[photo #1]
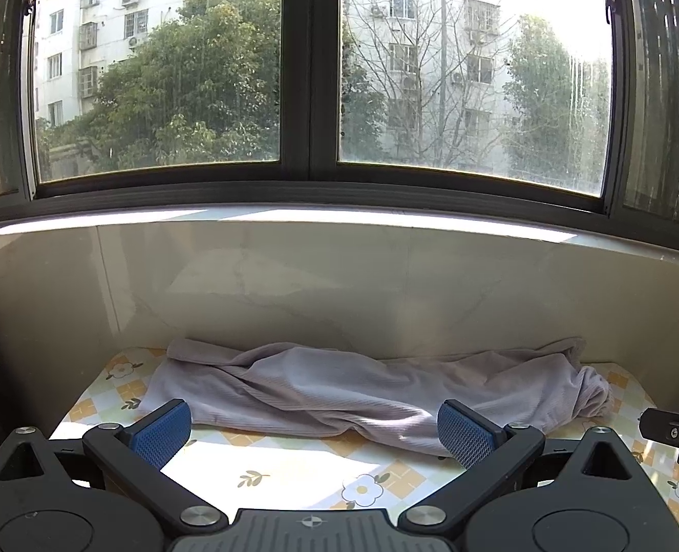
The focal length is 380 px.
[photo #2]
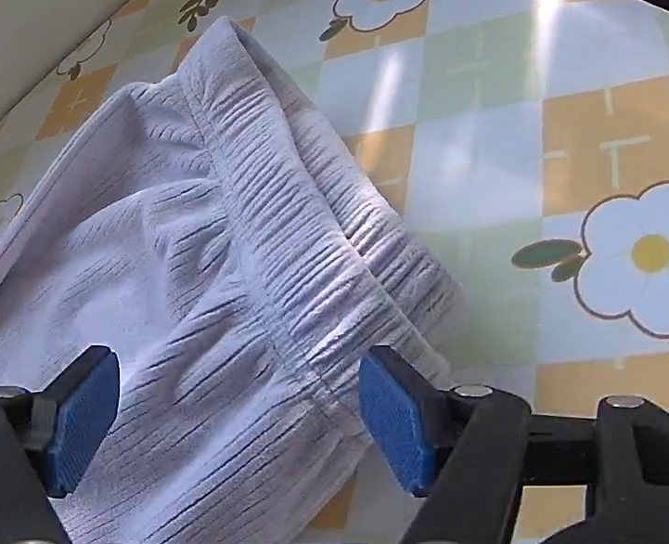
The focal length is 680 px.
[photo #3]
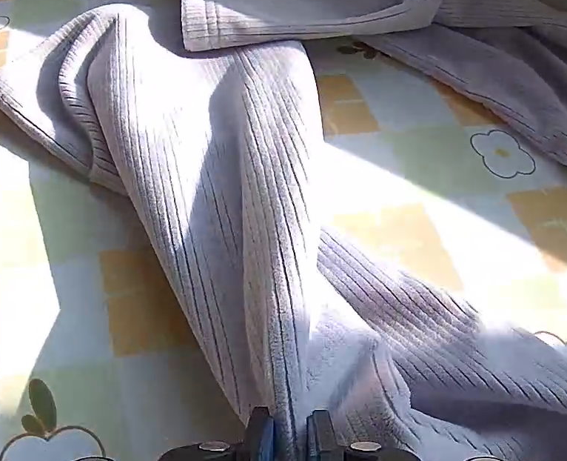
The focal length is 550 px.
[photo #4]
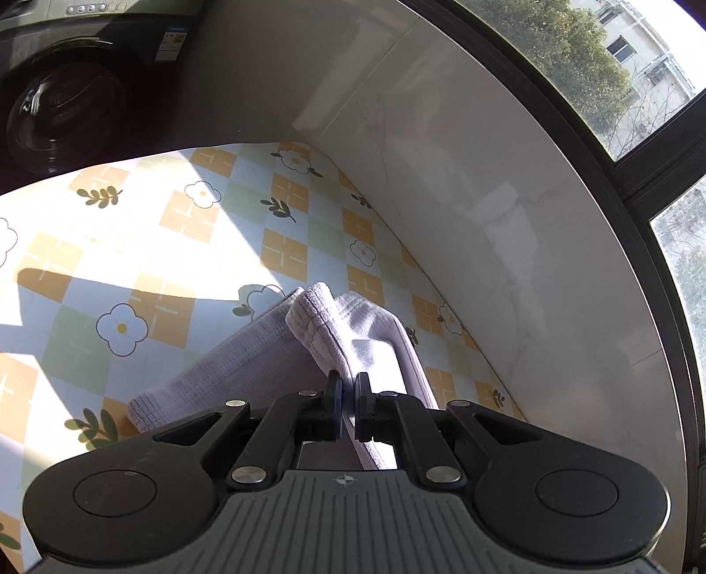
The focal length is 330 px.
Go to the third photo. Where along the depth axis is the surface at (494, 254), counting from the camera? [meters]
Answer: 0.297 metres
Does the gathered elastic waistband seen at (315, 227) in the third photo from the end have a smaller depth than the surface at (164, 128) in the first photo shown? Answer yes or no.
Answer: Yes
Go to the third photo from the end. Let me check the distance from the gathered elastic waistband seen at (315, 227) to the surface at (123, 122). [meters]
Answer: 0.129 metres
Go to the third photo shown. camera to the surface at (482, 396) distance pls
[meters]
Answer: 0.203 metres
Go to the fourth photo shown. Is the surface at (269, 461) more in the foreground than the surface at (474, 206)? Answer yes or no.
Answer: Yes
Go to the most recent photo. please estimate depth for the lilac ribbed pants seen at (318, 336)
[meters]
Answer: 0.159 metres
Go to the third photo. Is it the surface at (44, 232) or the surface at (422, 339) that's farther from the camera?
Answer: The surface at (44, 232)
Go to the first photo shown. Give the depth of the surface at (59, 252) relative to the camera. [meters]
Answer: 0.640 metres
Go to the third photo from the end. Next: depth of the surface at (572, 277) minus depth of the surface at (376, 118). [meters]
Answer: -0.075 metres
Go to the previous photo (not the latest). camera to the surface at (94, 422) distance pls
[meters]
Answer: 0.222 metres
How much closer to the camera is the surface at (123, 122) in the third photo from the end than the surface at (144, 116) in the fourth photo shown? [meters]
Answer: 0.348 metres
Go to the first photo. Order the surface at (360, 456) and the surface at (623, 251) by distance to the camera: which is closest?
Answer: The surface at (360, 456)
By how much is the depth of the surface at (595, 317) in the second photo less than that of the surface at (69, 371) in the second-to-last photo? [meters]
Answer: 0.035 metres
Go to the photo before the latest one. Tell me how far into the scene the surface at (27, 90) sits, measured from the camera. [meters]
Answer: 0.319 metres
